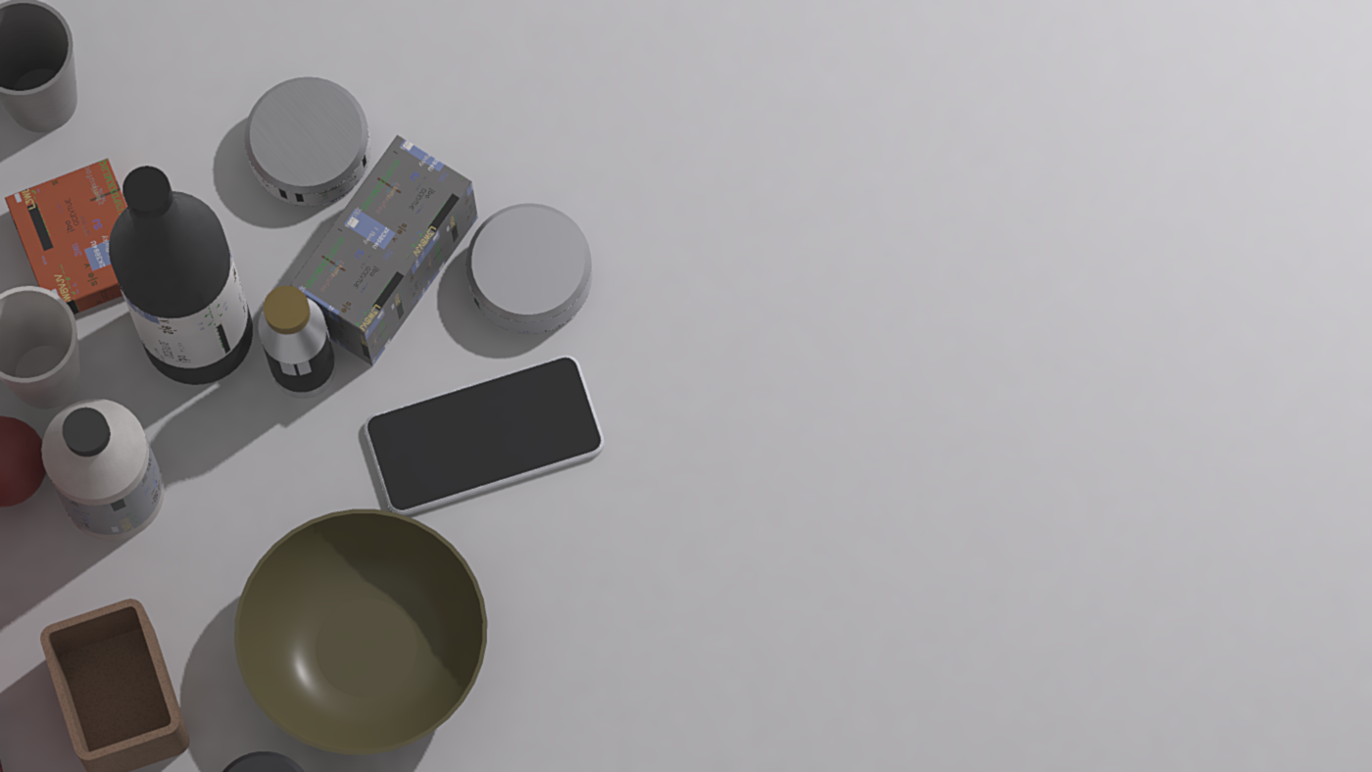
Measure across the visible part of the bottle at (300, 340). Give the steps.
Real span ≈ 4.3 cm
Edge pixels: (265, 351), (328, 332)
Span in pixels = sqrt((328 - 265)^2 + (351 - 332)^2) = 66 px
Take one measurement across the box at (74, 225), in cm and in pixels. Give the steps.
Real span ≈ 9.3 cm
Edge pixels: (56, 177), (104, 301)
Span in pixels = sqrt((104 - 56)^2 + (301 - 177)^2) = 133 px
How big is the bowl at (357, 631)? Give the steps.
Real span ≈ 16.7 cm
Edge pixels: (234, 631), (486, 631)
Span in pixels = 486 - 234 = 252 px
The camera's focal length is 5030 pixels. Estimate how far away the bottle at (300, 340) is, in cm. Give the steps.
Depth = focal length * real span / span in pixels = 5030 * 4.3 / 66 = 327.7 cm
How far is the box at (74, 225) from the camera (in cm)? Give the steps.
Depth = focal length * real span / span in pixels = 5030 * 9.3 / 133 = 351.7 cm
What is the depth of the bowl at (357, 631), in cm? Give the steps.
Depth = focal length * real span / span in pixels = 5030 * 16.7 / 252 = 333.3 cm
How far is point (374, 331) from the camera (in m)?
3.379
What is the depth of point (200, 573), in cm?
339.0
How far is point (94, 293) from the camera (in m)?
3.420
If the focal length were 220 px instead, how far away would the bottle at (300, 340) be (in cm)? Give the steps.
Depth = focal length * real span / span in pixels = 220 * 4.3 / 66 = 14.3 cm
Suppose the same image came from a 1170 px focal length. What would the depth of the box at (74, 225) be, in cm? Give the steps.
Depth = focal length * real span / span in pixels = 1170 * 9.3 / 133 = 81.8 cm
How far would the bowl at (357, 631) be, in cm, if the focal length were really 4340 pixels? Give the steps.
Depth = focal length * real span / span in pixels = 4340 * 16.7 / 252 = 287.6 cm
